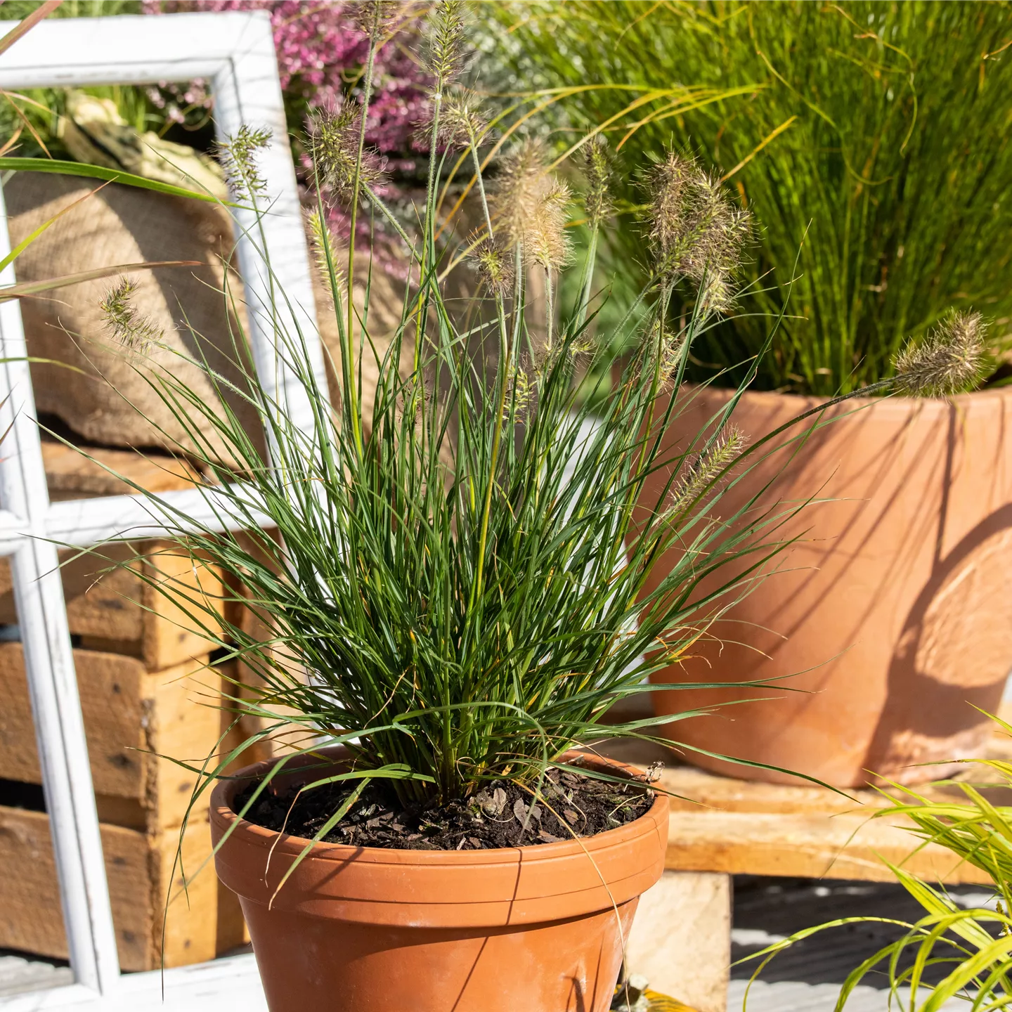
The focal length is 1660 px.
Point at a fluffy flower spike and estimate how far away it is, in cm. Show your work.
Pixel: (696, 229)
Edges: (670, 152), (724, 308)
Size in the image = sqrt((724 - 670)**2 + (308 - 152)**2) = 165 px
Actual size ~ 8.1 cm
Distance from the camera = focal length * actual size / size in the image = 1660 * 8.1 / 165 = 81.5 cm
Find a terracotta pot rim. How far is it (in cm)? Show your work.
Pixel: (405, 854)
Edges: (215, 822), (648, 830)
Size in the image = sqrt((648 - 215)**2 + (830 - 822)**2) = 433 px
Actual size ~ 20.2 cm
Distance from the camera = focal length * actual size / size in the image = 1660 * 20.2 / 433 = 77.4 cm
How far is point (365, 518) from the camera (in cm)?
80.0
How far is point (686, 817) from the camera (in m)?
1.061
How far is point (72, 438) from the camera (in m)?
1.186
